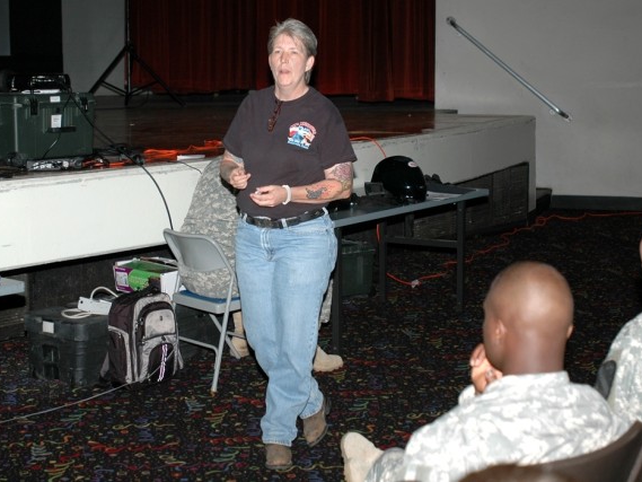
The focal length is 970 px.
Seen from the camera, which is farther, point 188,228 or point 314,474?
point 188,228

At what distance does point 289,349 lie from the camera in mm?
3201

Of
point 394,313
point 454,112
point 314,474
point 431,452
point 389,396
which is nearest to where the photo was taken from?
point 431,452

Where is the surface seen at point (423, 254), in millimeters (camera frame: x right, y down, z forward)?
(737, 97, 6949)

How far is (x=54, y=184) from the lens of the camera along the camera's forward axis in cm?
416

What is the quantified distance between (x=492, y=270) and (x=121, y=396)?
123 inches

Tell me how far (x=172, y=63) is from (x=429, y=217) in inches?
247

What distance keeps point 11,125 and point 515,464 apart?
11.6 ft

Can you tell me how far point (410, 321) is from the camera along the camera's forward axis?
5186mm

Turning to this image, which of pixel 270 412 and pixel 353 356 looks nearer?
pixel 270 412

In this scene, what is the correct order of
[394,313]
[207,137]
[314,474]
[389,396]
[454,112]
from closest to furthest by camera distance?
[314,474], [389,396], [394,313], [207,137], [454,112]

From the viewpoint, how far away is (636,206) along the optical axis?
880 cm

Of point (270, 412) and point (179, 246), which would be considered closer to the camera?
point (270, 412)

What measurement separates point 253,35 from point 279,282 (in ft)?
30.1

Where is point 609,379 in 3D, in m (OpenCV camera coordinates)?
(0.61, 0.29, 2.04)

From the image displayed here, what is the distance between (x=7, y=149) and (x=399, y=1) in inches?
260

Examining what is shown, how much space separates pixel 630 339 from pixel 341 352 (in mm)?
2613

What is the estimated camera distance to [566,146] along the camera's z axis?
8.98 metres

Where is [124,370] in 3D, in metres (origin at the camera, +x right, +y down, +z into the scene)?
(-0.81, 0.54, 4.01)

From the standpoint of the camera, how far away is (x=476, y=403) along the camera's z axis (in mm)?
1726

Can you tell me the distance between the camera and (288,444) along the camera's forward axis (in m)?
3.29

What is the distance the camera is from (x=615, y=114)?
878cm

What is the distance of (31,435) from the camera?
359 centimetres
